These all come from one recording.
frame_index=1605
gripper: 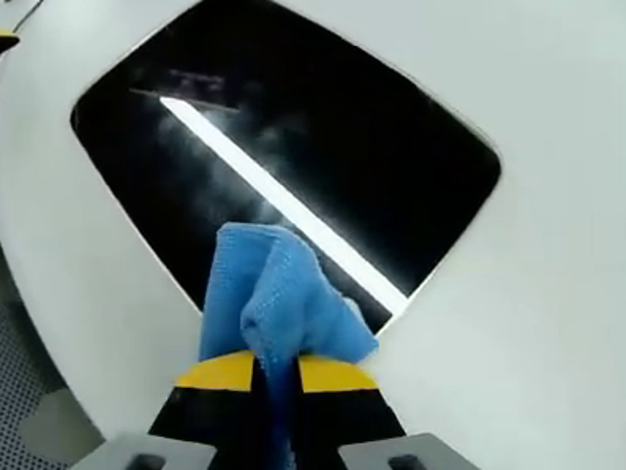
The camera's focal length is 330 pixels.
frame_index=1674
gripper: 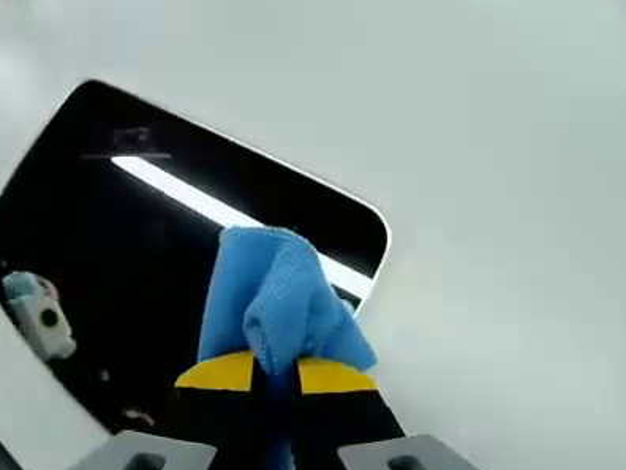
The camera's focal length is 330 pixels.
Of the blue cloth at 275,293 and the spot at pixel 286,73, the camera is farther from the spot at pixel 286,73.
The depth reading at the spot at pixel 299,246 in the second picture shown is 119 millimeters.
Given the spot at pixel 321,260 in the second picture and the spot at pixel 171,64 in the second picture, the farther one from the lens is the spot at pixel 171,64 in the second picture.
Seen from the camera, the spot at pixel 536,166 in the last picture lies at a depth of 160 millimeters.
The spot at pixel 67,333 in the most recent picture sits 136 millimeters from the camera.
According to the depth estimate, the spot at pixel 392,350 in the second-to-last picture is 140 millimeters from the camera.
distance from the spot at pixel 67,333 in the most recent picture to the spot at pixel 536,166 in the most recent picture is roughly 274 millimeters
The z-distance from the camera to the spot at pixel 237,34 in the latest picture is 186 millimeters.
